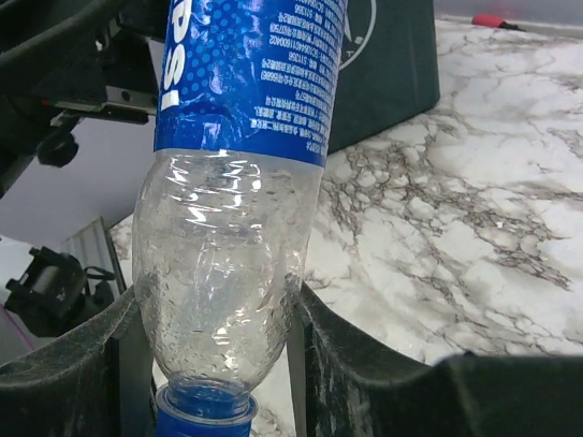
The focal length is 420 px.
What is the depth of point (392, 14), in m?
0.482
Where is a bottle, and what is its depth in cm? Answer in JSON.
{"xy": [226, 205], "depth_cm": 10.4}
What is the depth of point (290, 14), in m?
0.103
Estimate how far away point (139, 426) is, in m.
0.105
